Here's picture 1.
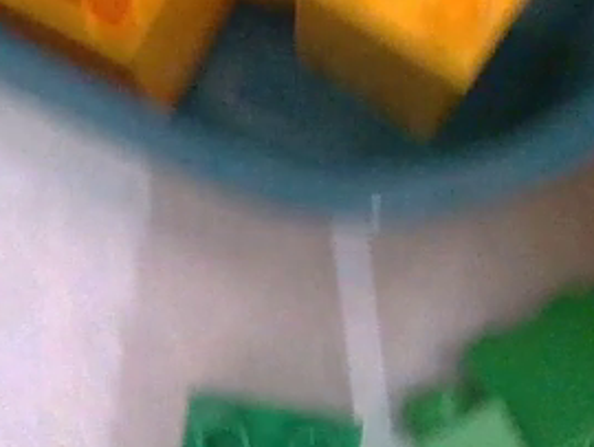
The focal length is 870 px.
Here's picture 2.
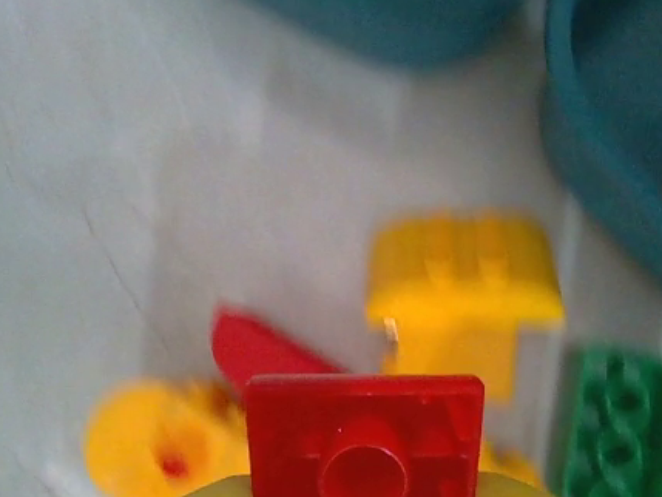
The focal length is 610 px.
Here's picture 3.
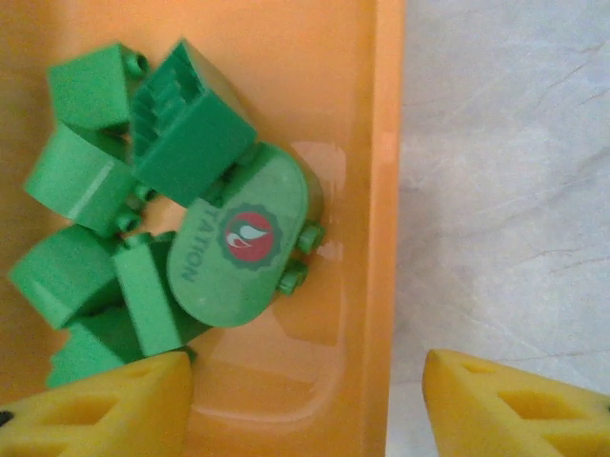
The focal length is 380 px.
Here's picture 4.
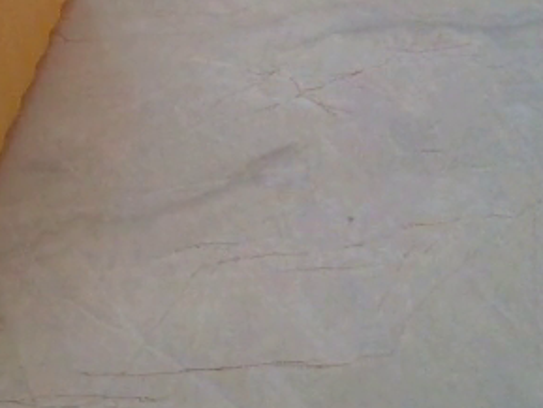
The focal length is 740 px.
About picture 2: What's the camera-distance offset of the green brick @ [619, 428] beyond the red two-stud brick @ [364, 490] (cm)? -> The green brick @ [619, 428] is farther by 9.9 centimetres.
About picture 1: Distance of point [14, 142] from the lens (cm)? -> The camera is 17.8 centimetres from point [14, 142].
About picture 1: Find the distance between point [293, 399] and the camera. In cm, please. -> That's 17.0 centimetres.
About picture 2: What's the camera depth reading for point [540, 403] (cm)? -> The depth is 20.1 centimetres.
